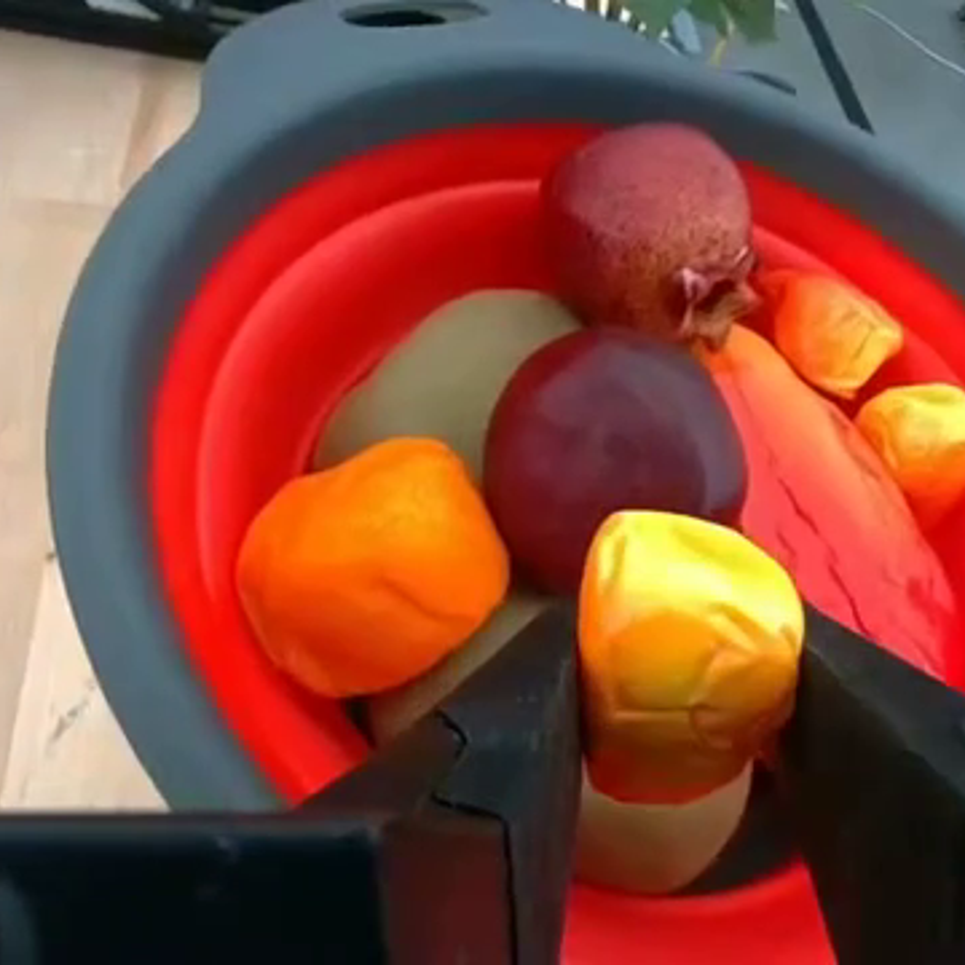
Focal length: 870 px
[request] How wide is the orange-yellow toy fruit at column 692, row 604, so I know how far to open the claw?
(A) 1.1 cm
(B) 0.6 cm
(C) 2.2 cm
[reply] (C) 2.2 cm
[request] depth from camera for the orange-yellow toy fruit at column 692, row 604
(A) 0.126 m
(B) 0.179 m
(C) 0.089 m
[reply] (C) 0.089 m
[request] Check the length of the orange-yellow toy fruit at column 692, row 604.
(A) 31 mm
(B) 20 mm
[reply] (A) 31 mm
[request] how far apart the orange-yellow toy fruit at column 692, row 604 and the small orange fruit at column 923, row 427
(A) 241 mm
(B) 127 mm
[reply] (B) 127 mm
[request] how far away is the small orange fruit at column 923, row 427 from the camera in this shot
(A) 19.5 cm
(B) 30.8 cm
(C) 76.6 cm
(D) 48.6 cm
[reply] (A) 19.5 cm
